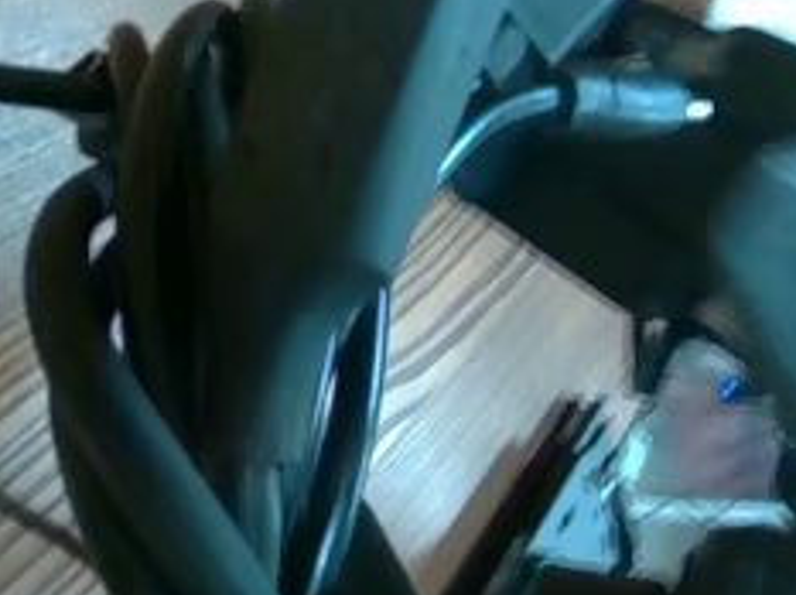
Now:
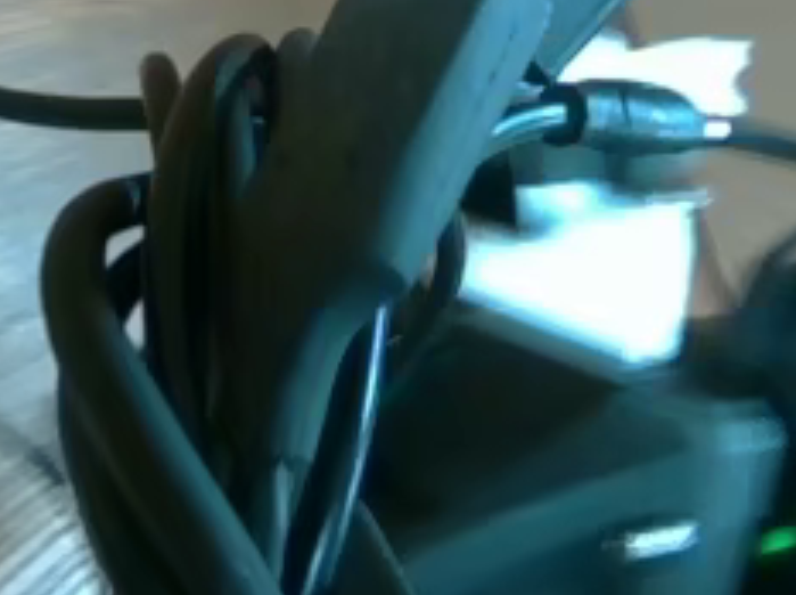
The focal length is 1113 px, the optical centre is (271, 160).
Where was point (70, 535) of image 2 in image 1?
hidden
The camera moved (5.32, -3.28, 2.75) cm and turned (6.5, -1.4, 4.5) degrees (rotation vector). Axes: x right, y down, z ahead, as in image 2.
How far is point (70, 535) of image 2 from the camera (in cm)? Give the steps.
Match in image 1: hidden, so can't triangulate
Depth ≈ 35.4 cm
